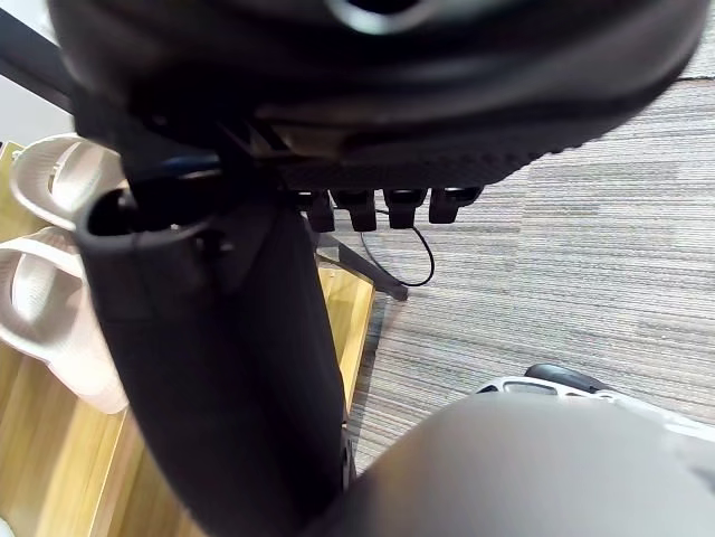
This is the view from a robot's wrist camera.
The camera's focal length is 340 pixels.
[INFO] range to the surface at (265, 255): 49 millimeters
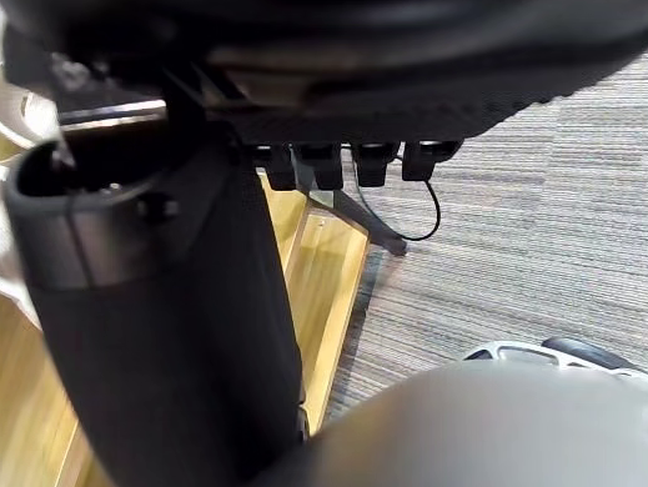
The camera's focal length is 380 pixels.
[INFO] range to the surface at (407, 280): 614 millimeters
